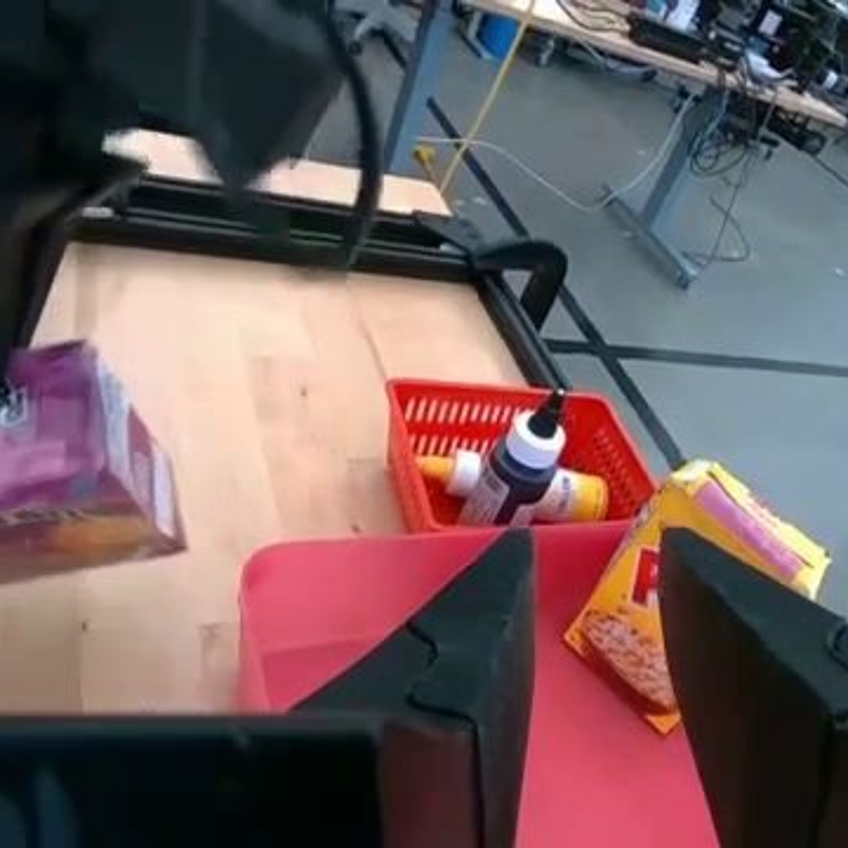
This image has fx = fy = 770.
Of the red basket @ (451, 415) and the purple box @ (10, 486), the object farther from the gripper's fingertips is the red basket.
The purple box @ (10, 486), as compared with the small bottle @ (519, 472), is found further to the left in the image.
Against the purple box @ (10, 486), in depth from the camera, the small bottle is farther.
